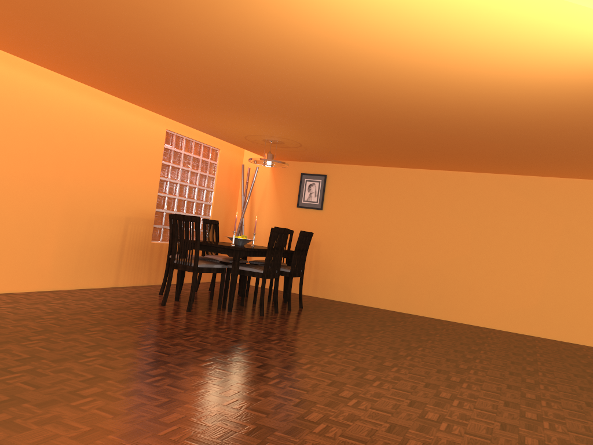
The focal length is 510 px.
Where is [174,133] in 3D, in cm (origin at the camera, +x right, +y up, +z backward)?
(-137, 99, -574)

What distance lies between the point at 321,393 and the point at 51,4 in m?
2.31

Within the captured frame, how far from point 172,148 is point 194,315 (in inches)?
91.5

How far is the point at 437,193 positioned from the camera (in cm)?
601

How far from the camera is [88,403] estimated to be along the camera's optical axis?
1993mm

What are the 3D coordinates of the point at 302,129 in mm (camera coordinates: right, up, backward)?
(56, 850, -4696)

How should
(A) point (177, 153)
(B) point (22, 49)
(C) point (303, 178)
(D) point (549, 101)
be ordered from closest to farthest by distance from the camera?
(D) point (549, 101)
(B) point (22, 49)
(A) point (177, 153)
(C) point (303, 178)

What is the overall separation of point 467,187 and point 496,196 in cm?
33

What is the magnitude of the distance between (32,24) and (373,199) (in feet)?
14.2

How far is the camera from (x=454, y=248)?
5.88 m

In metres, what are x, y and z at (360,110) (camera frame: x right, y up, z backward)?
(0.47, 0.82, -3.78)

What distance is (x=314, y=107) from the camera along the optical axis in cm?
385

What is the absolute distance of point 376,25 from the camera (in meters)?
2.28

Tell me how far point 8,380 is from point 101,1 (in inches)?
68.1

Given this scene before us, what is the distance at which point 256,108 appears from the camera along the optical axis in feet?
13.4

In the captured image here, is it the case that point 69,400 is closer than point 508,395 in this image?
Yes

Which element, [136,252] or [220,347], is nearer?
[220,347]

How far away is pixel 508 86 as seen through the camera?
284cm

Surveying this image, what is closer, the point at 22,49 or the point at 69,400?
the point at 69,400

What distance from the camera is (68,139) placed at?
4.46m

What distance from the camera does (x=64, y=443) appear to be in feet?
5.36

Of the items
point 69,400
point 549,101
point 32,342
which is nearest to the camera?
point 69,400

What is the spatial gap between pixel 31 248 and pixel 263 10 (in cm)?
307
